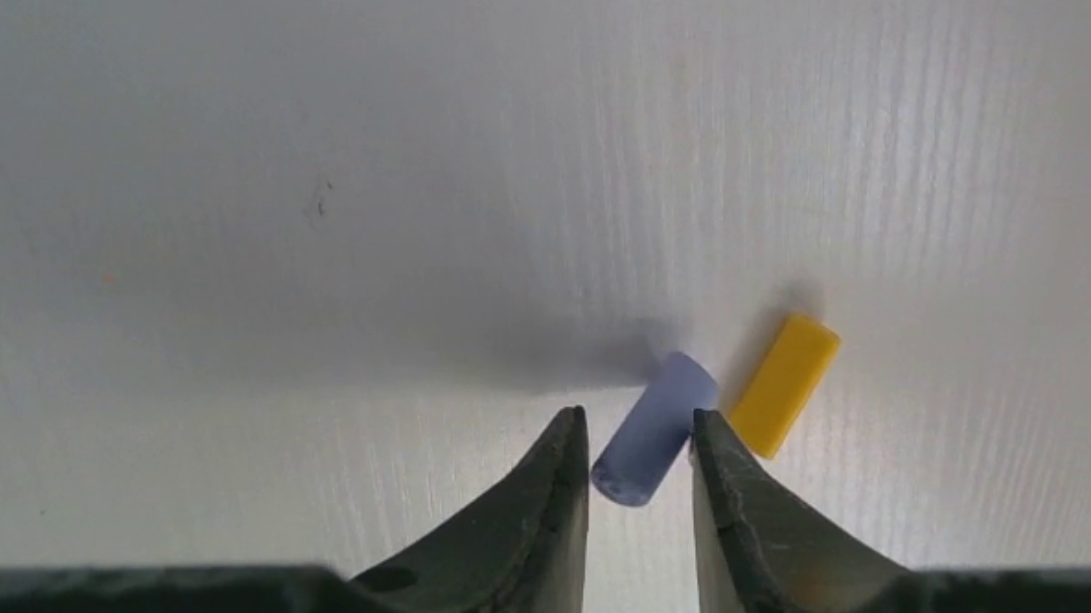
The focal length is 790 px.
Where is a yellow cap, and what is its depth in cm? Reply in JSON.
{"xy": [784, 383], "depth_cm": 16.6}
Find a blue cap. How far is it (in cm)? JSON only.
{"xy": [654, 429], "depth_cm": 15.4}
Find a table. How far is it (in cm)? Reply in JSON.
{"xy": [326, 107], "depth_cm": 11.7}
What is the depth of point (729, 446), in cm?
11.9
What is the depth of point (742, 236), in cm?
15.5
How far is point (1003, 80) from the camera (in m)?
0.16
